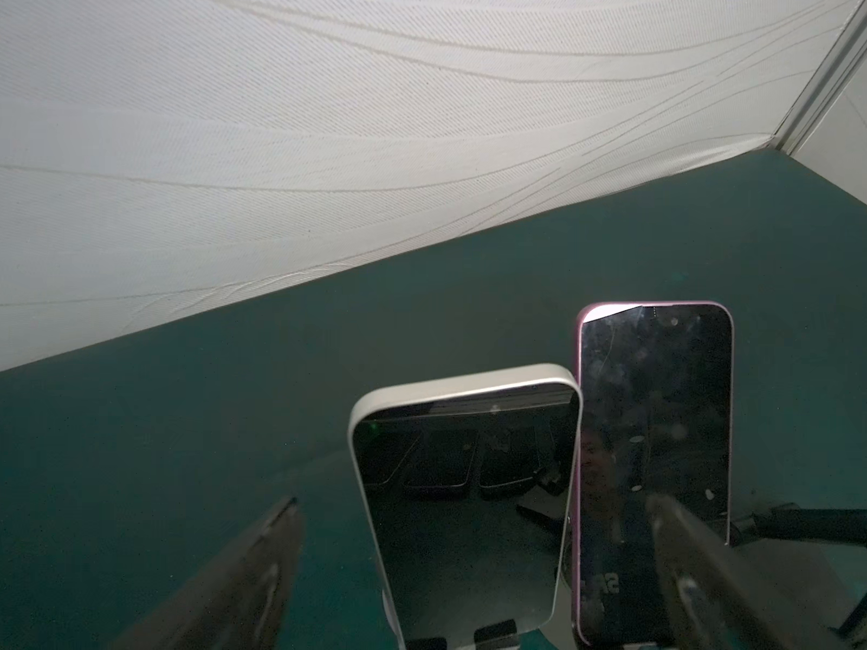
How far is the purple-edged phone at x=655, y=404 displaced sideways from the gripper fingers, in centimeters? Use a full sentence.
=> The TCP must translate sideways to align with the purple-edged phone at x=655, y=404, by 8.1 centimeters to the right.
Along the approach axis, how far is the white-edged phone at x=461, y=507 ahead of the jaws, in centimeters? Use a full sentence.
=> The remaining forward travel before the fingers are even with the white-edged phone at x=461, y=507 is 2.1 centimeters.
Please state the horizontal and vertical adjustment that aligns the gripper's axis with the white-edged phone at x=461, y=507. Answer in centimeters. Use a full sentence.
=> To line the gripper up with the white-edged phone at x=461, y=507 in its own frame, it should move 0.3 centimeters to the left and 2.3 centimeters down.
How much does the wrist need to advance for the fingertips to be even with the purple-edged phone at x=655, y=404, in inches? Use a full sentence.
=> For the fingertips to be even with the purple-edged phone at x=655, y=404, the arm must advance 2.5 inches.
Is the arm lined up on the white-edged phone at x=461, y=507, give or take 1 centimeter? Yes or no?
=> No.
